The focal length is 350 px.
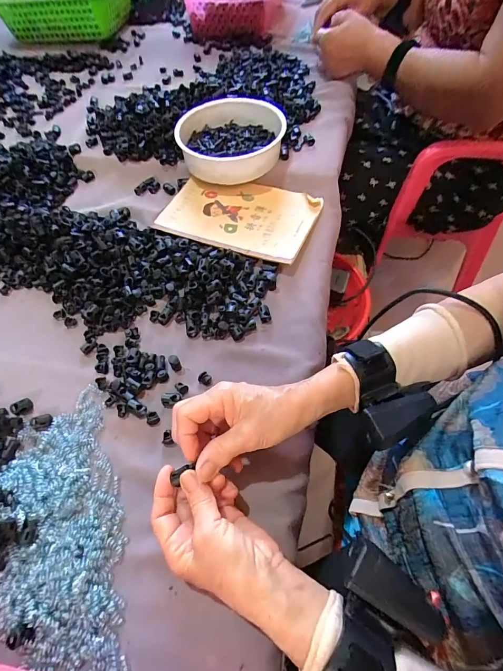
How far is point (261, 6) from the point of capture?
82.8cm

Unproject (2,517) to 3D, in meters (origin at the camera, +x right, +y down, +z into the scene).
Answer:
(-0.218, 0.160, 0.280)

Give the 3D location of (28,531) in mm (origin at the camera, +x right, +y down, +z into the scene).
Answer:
(-190, 168, 273)

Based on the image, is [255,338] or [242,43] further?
[242,43]

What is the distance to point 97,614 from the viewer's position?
10.02 inches

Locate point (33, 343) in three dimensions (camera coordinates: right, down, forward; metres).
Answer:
(-0.265, 0.011, 0.407)

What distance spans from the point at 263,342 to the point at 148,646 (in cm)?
29.3

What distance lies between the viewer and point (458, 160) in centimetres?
68.6

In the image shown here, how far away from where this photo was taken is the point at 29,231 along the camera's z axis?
46.0 cm

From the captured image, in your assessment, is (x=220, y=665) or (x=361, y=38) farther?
(x=361, y=38)

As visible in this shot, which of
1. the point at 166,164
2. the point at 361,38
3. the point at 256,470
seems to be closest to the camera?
the point at 256,470

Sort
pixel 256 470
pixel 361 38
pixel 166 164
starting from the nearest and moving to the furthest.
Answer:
pixel 256 470
pixel 166 164
pixel 361 38

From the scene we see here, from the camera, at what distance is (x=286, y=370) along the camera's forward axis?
38.1 centimetres

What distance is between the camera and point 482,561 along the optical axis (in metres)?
0.253

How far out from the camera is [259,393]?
28.9 cm

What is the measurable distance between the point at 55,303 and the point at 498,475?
48.1cm

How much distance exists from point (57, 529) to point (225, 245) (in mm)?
372

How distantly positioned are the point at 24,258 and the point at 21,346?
0.439 feet

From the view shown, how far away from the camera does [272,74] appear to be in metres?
0.694

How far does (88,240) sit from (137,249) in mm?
64

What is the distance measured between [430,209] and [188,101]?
516 mm

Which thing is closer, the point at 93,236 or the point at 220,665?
the point at 220,665

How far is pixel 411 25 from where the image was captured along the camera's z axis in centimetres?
87.9
